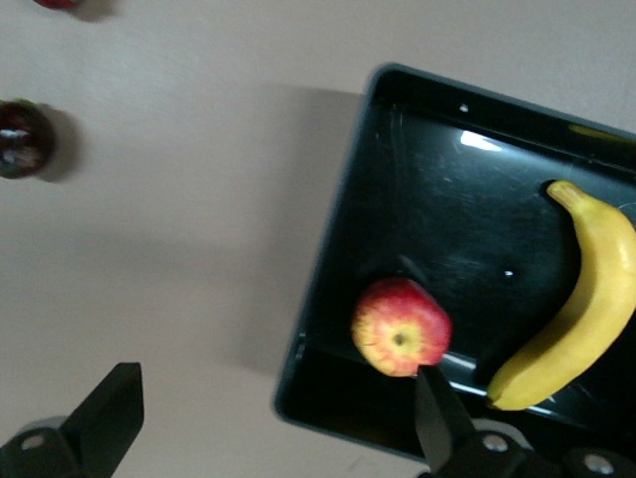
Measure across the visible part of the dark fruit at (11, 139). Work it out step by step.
True size ≈ 5.8 cm
Edges: (11, 101), (11, 178)
Apparent size = 178 − 101 = 77 px
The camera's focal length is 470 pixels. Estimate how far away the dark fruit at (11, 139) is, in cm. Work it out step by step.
Depth = focal length × true size / apparent size = 470 × 5.8 / 77 = 35.4 cm
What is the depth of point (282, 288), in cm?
40.2
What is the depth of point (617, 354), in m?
0.389
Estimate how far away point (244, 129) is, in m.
0.382
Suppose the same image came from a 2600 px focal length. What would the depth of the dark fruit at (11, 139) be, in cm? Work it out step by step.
Depth = focal length × true size / apparent size = 2600 × 5.8 / 77 = 195.8 cm
